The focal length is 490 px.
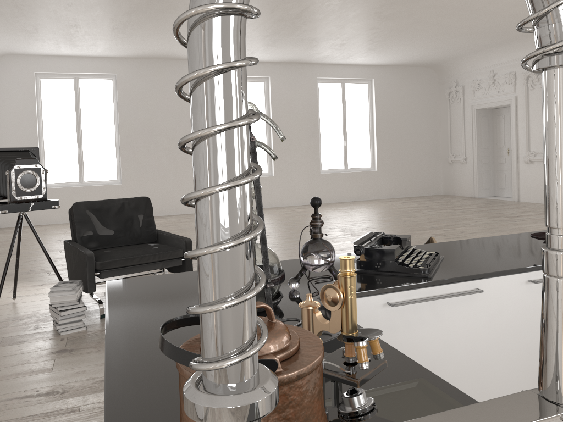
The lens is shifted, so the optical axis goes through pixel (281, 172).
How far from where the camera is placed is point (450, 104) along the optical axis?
46.6ft

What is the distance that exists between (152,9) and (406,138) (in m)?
8.71

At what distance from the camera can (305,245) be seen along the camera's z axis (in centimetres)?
162

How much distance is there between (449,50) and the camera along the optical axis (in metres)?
12.2

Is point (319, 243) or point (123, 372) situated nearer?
point (123, 372)

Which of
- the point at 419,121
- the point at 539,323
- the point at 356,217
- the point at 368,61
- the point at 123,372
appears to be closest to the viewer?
the point at 123,372

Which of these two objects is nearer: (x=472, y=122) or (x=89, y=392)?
(x=89, y=392)

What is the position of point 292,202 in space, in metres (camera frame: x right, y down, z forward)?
(0.30, 0.82, 13.06)

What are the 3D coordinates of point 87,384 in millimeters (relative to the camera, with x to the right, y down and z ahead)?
(-1173, 1289, 2942)

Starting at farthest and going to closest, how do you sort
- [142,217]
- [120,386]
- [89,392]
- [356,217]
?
1. [356,217]
2. [142,217]
3. [89,392]
4. [120,386]

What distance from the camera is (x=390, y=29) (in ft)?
32.2

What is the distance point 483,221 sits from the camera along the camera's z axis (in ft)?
29.2

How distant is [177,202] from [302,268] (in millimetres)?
10733

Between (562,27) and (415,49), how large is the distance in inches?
490

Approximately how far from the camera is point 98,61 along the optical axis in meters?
11.4

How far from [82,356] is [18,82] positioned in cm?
925

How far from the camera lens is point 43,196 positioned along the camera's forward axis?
4427 mm

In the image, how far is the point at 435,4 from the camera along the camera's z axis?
8.24 m

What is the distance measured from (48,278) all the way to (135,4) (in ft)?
14.3

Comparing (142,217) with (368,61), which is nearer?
(142,217)

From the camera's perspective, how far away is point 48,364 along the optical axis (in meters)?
3.28

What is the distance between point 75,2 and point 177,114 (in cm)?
473

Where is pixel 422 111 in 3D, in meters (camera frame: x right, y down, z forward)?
(4.18, -1.81, 14.41)
